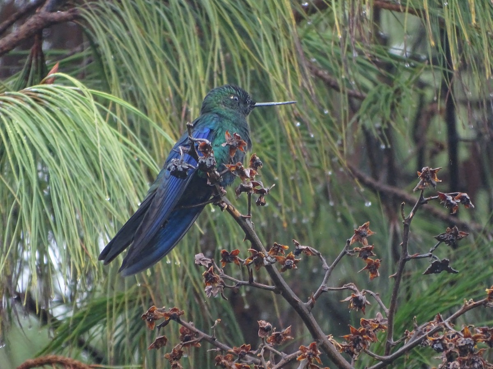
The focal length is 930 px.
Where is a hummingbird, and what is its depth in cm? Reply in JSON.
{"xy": [183, 189], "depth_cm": 78.6}
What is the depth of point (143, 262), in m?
0.711
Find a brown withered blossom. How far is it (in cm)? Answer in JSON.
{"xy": [160, 315], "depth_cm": 57.4}
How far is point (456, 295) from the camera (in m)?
0.743
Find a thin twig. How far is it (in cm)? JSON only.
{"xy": [399, 272], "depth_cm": 56.2}
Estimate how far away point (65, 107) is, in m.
0.678
